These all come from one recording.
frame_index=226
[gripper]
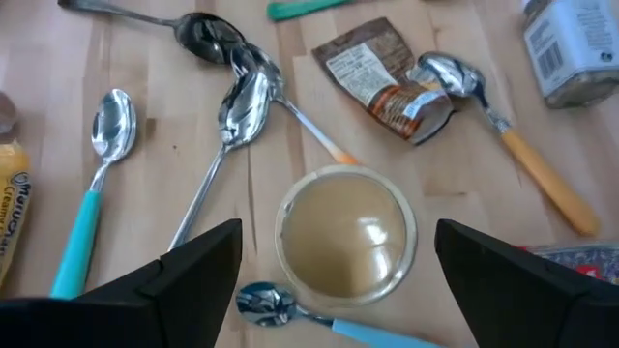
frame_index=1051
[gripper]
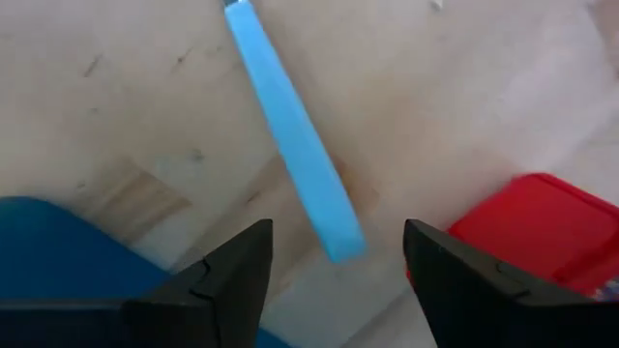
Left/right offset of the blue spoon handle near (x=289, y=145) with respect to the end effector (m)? Left: 0.017 m
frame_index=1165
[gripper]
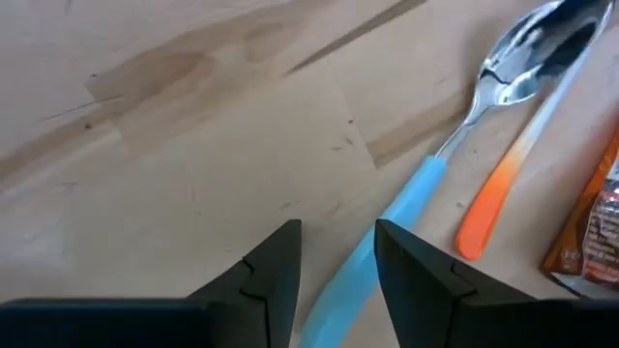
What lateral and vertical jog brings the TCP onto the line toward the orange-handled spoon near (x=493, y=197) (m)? Right: 0.065 m, then up: 0.003 m
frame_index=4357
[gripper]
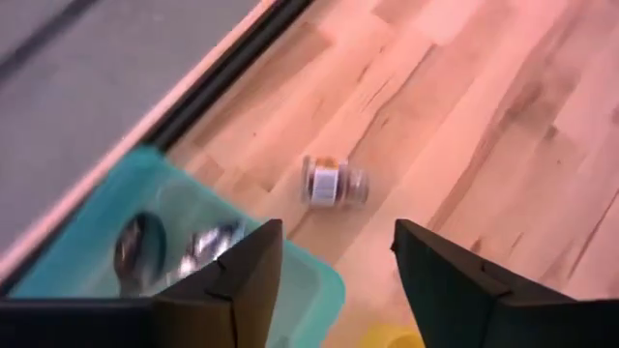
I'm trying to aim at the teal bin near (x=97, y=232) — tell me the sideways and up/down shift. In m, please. Left: 0.195 m, then down: 0.080 m
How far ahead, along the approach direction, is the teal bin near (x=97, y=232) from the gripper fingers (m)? 0.136 m
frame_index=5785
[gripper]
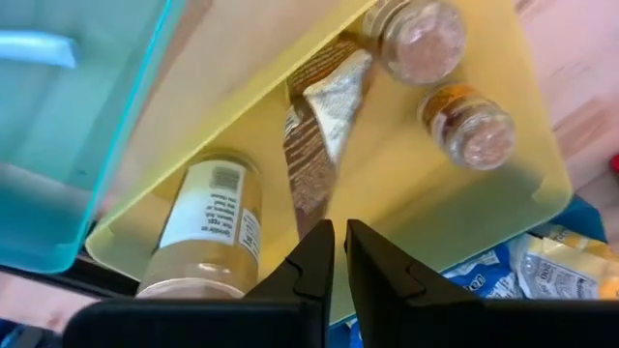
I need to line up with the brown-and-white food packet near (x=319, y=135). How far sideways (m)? Left: 0.007 m
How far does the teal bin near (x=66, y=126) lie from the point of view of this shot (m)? 0.209 m
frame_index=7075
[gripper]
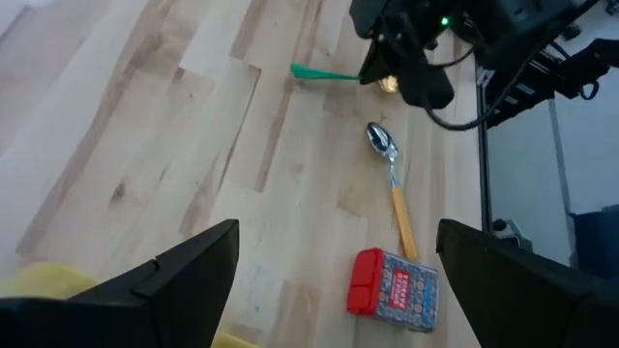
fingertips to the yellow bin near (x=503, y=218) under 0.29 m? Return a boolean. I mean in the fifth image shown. True
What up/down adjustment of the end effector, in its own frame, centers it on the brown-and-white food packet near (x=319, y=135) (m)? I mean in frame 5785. Up: 0.026 m
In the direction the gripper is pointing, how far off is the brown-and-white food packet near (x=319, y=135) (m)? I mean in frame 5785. 0.037 m
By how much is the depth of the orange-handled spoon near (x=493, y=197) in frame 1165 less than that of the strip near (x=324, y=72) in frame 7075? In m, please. 0.289 m
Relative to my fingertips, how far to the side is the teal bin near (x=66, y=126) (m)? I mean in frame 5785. Left: 0.176 m
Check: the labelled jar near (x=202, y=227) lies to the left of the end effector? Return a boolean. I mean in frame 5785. True
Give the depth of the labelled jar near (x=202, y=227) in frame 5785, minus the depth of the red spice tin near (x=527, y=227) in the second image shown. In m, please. 0.059 m
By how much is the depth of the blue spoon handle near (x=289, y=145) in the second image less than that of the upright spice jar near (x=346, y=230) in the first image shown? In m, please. 0.029 m
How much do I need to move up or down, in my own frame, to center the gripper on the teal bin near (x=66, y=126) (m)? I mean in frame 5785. Up: 0.016 m
